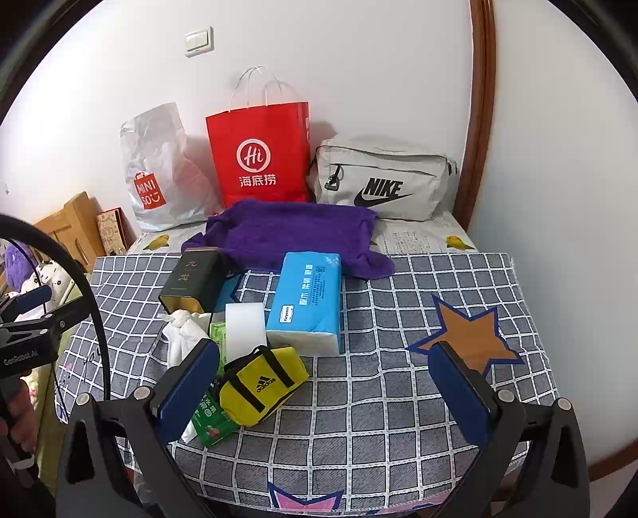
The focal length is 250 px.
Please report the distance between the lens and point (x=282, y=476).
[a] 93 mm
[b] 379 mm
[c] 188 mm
[c] 188 mm
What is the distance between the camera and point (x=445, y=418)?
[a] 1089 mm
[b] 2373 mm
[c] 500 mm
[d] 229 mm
[d] 229 mm
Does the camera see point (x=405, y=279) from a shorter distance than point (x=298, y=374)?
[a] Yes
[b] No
[b] No
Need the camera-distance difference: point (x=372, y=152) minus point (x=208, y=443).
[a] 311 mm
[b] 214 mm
[a] 311 mm
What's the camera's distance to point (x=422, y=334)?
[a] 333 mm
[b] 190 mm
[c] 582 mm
[a] 333 mm
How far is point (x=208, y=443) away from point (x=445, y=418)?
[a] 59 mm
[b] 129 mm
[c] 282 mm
[c] 282 mm
